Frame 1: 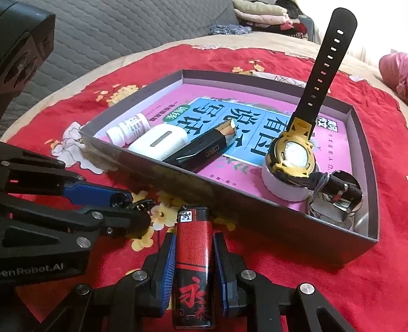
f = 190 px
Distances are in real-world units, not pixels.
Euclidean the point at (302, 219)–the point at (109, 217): 115 mm.
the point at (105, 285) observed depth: 102 mm.
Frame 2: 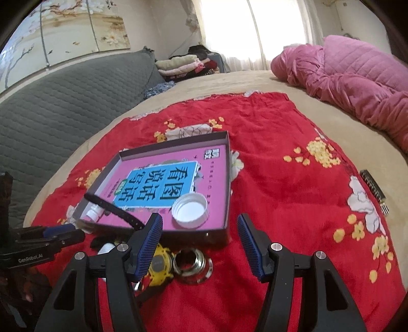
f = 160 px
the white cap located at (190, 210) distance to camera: 216 mm.
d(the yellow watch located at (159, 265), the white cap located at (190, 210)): 87 mm.
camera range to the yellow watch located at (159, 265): 166 mm.
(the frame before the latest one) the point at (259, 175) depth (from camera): 163 mm.
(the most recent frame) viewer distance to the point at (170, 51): 2087 mm.
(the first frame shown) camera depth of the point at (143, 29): 768 mm.
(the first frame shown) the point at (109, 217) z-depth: 104 mm.
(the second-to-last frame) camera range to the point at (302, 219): 98 mm.
